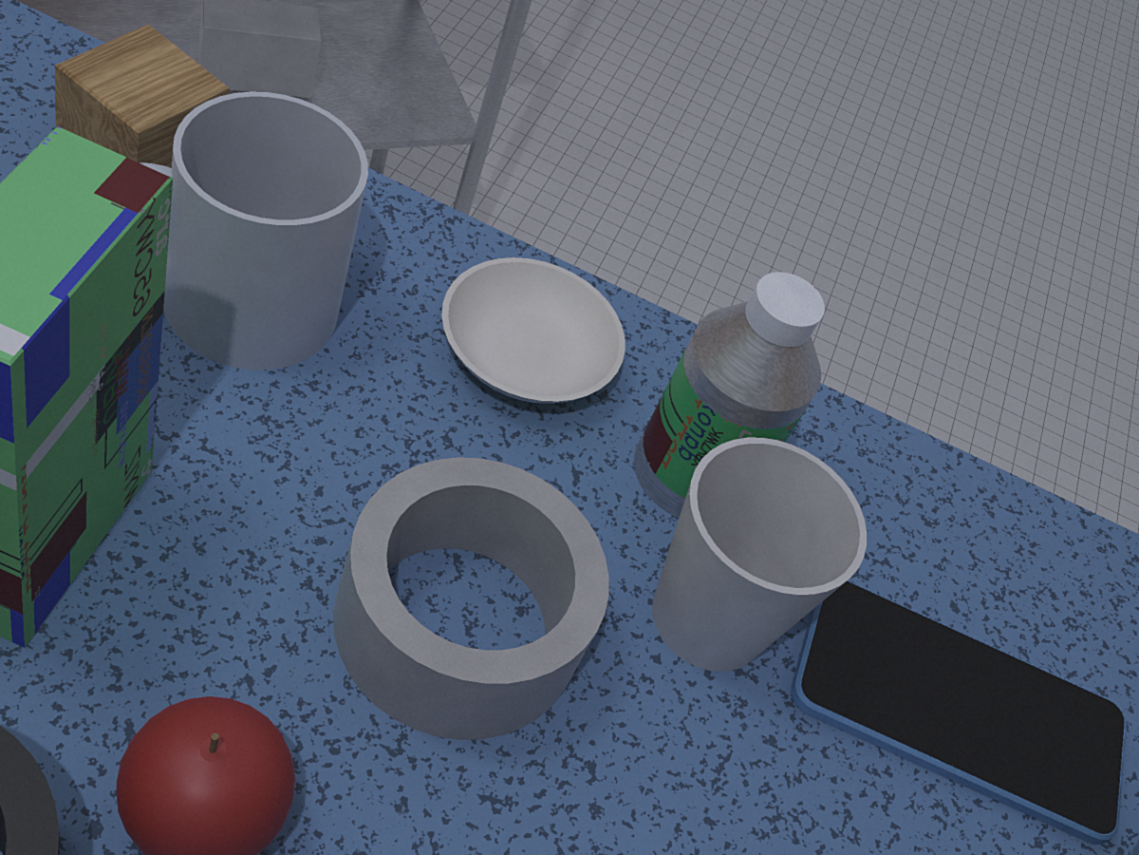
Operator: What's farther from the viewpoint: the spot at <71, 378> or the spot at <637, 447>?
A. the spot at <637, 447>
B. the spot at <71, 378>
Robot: A
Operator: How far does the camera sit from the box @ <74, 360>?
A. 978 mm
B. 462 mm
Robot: B
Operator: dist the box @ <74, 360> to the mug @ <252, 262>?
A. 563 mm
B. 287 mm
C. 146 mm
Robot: C
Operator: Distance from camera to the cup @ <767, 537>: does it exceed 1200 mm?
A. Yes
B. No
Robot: B
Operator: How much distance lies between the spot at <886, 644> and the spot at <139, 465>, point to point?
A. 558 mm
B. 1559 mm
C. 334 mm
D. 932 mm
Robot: C
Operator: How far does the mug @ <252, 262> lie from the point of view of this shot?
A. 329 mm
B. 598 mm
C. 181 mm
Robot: B
